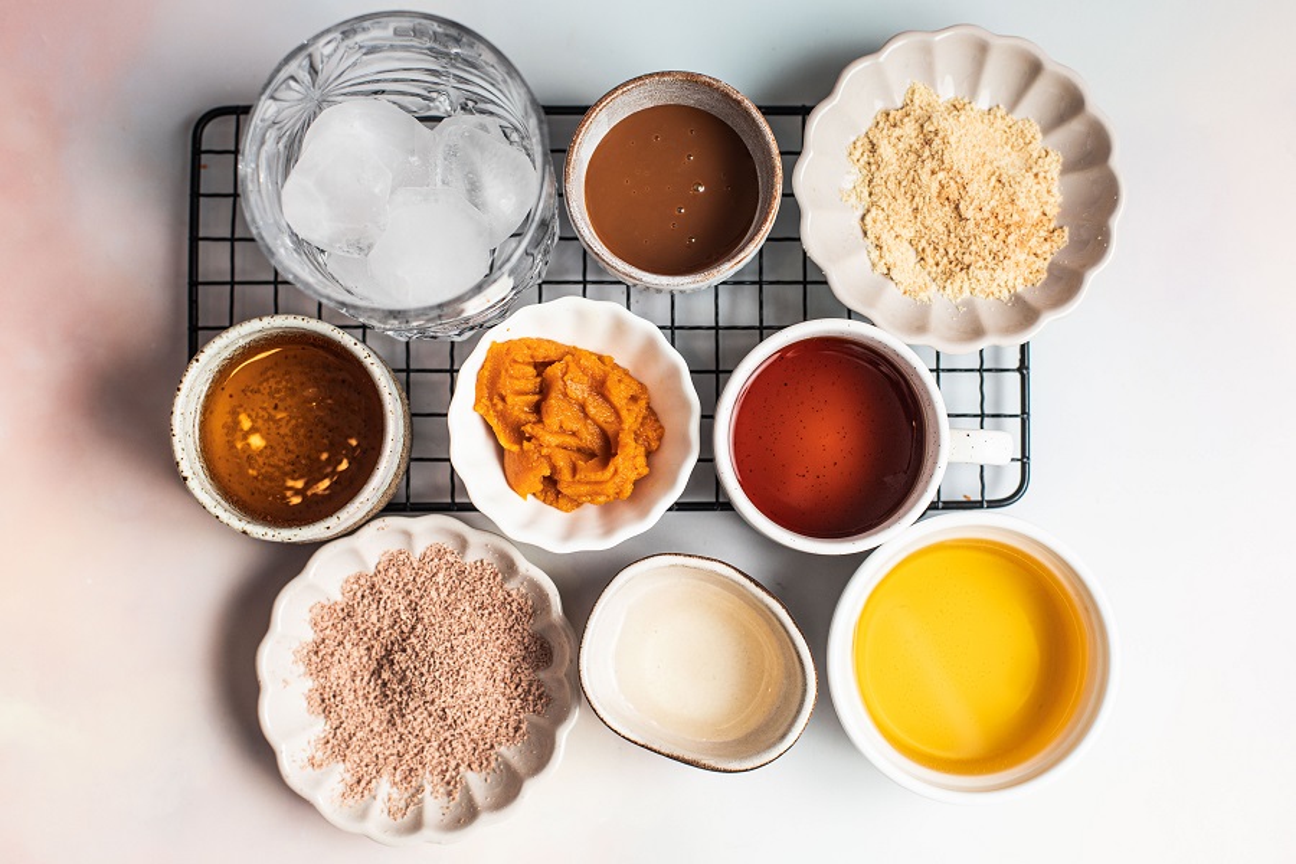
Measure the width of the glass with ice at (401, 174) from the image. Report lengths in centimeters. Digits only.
8.7
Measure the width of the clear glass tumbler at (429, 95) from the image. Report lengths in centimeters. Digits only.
8.8
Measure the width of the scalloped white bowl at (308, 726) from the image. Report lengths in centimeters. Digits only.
9.8
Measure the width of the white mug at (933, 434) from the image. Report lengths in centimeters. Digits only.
8.7
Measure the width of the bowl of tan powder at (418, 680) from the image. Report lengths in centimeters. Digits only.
9.9
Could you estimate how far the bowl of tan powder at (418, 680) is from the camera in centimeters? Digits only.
37.6
